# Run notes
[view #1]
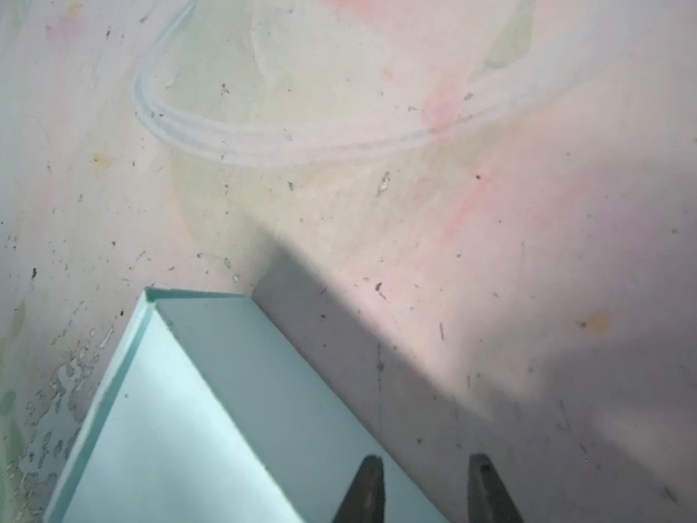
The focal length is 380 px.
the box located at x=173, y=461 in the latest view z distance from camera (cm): 13
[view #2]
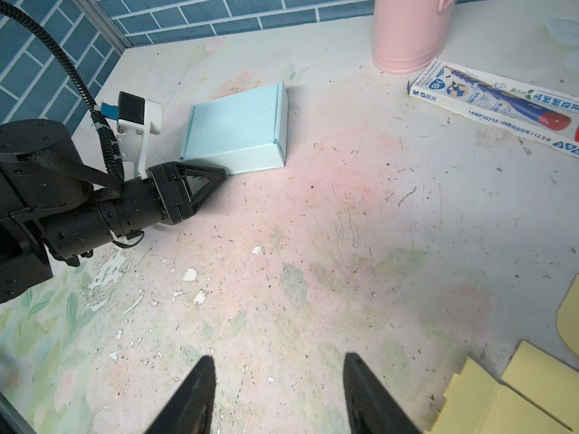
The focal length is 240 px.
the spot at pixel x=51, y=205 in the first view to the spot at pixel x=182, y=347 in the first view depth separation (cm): 18
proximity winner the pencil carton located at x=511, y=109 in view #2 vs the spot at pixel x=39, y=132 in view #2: spot at pixel x=39, y=132 in view #2
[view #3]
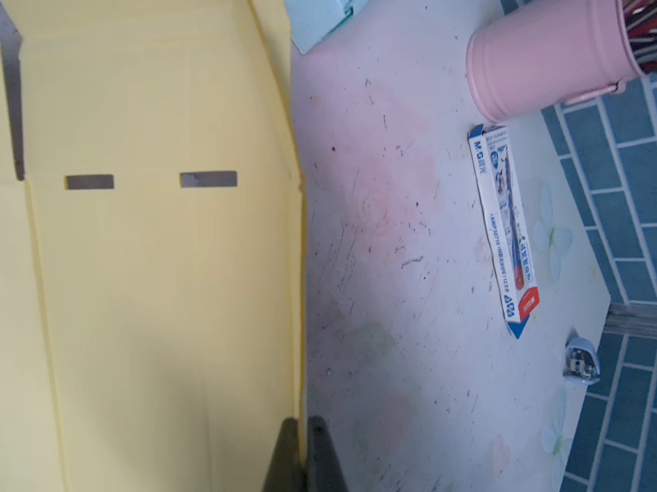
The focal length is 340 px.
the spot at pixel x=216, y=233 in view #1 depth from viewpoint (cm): 20
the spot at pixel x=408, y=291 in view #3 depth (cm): 29
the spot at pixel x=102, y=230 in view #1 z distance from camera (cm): 27
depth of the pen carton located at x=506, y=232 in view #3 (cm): 36
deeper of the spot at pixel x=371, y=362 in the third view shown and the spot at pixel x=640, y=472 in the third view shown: spot at pixel x=640, y=472 in the third view shown
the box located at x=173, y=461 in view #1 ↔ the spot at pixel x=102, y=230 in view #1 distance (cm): 18
